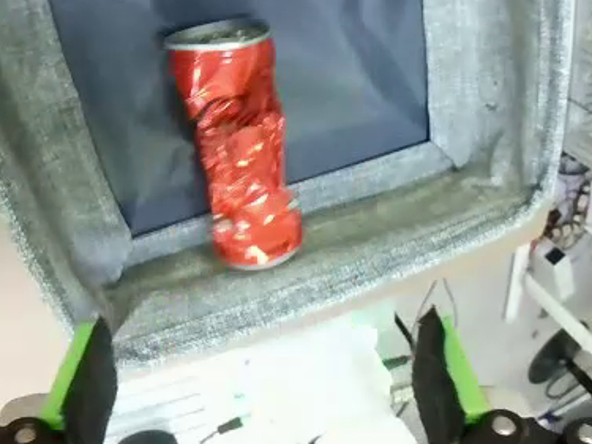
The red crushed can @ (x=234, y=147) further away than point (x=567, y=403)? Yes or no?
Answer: no
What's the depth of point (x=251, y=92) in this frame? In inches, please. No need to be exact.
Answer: ~10in
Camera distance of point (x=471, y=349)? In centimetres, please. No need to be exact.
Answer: ~216cm
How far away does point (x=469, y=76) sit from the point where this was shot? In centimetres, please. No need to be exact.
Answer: ~35cm
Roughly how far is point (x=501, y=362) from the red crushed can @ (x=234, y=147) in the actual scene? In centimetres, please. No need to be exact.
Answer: ~232cm
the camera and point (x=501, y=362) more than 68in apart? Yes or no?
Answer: yes
